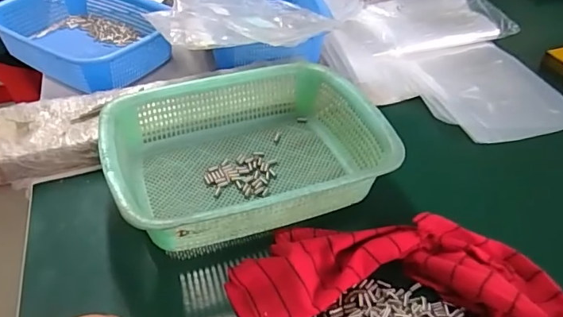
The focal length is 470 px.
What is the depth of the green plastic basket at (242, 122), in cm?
52.6
